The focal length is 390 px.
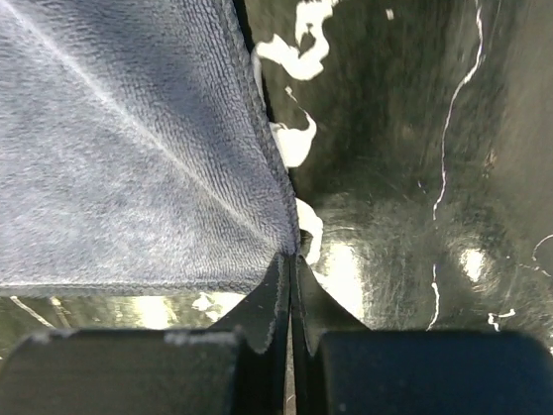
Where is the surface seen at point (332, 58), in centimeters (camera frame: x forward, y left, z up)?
(11.2, -1.6, 4.3)

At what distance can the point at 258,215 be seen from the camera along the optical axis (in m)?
0.14

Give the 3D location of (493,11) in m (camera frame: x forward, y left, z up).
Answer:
(0.099, -0.057, 0.052)

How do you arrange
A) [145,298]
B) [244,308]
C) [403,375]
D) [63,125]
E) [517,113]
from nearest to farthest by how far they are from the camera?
[403,375] < [244,308] < [517,113] < [63,125] < [145,298]

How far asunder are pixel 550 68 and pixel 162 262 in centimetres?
15.0

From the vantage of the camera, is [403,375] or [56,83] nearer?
[403,375]

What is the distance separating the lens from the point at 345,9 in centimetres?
10.4

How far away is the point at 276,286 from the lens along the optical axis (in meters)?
0.11

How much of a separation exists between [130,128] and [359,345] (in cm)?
12.1

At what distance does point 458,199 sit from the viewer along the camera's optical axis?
0.13 meters

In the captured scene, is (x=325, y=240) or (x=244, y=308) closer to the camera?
(x=244, y=308)

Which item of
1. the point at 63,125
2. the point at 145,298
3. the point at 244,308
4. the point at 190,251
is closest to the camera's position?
the point at 244,308

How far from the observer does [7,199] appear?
155 mm

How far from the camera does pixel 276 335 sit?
0.08 m

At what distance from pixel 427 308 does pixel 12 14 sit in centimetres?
18.1

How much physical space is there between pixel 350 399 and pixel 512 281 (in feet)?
0.49

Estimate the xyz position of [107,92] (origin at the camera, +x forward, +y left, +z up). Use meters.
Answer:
(0.126, 0.054, 0.037)

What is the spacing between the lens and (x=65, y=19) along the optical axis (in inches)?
4.53

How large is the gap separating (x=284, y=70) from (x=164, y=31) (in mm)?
37

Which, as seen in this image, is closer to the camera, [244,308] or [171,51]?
[244,308]

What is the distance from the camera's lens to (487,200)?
0.428 ft

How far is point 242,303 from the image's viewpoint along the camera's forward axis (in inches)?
3.82
